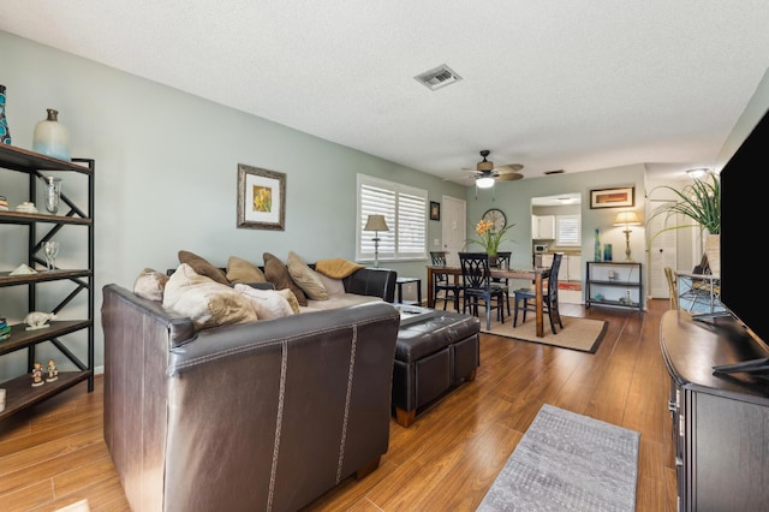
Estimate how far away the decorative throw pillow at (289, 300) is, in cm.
138.2
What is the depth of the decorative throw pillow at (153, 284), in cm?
142.7
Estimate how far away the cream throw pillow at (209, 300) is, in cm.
105.9
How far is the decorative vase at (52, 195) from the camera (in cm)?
213.5
